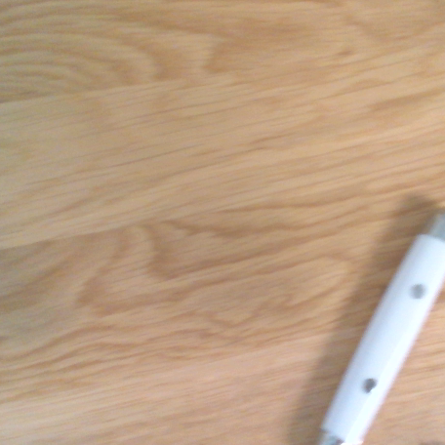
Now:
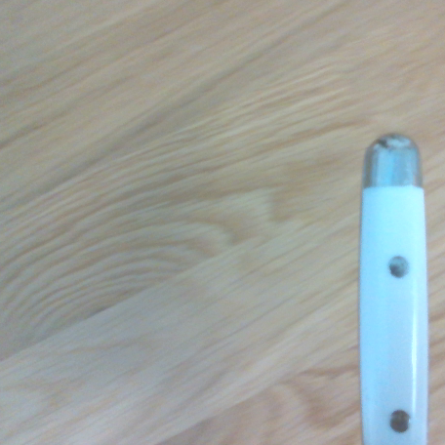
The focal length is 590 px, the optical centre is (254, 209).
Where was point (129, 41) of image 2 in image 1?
out of view
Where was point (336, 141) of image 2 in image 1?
[302, 12]
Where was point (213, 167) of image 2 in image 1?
out of view
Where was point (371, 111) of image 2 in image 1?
out of view
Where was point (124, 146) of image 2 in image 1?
out of view
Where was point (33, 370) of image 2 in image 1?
out of view
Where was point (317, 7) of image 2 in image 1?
out of view
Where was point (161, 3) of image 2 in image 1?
out of view
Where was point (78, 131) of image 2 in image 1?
out of view
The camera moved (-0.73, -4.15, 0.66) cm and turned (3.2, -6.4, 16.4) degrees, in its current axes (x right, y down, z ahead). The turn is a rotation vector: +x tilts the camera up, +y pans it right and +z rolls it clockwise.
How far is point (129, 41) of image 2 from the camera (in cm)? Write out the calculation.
In image 1: out of view, so can't triangulate
Depth ≈ 22.3 cm
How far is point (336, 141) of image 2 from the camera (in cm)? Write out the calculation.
In image 1: (302, 12)
Lens distortion: small
Corrected for the turn = (302, 12) rotated by (-3.2, 6.4, -16.4) degrees = (314, 31)
Parallax in y = 31 − 141 = -110 px
Pixels from centre = 31 − 209 = -178 px
Depth = (focal length × move down − pixels from centre × move ahead) ÷ parallax = (590 × (-4.15) − (-178) × 0.66) ÷ (-110) = (-2448.5 − (-117.48)) ÷ (-110) = -2331.02 ÷ (-110) = 21.2 cm
